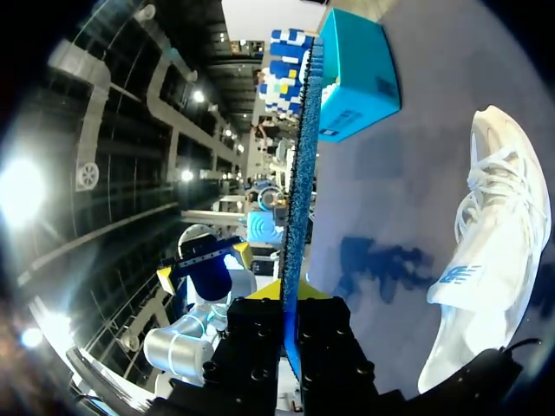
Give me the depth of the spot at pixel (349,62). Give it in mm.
242
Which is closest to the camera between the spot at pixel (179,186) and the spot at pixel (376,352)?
spot at pixel (376,352)
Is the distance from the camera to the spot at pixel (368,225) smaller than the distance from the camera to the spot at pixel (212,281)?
no
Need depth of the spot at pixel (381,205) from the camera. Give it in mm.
363
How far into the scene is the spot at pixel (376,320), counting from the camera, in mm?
321
